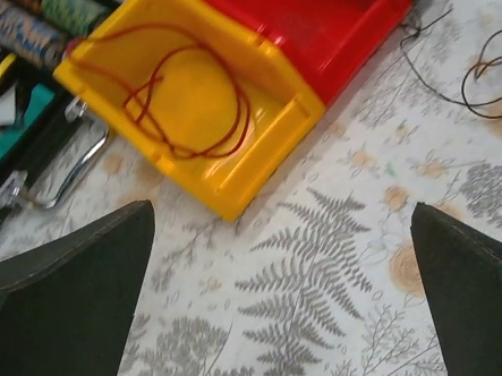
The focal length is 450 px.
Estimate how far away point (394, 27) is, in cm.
38.1
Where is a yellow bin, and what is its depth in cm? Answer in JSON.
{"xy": [238, 172], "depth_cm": 33.5}
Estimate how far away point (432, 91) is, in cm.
38.1
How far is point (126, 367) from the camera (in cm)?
34.3
